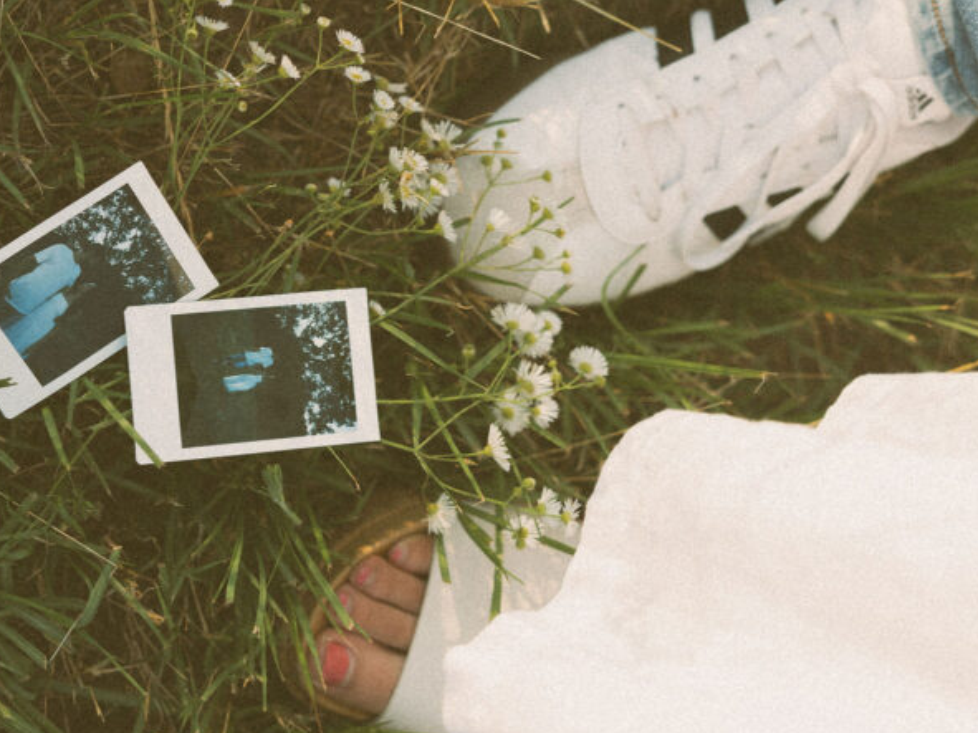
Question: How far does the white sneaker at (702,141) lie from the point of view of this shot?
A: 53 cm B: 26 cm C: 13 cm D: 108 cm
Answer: A

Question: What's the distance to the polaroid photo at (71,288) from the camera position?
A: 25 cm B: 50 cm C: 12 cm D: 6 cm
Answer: B

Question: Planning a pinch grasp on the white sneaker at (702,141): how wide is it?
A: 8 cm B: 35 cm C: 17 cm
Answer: A

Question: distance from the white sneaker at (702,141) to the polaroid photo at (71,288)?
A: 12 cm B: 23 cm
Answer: B

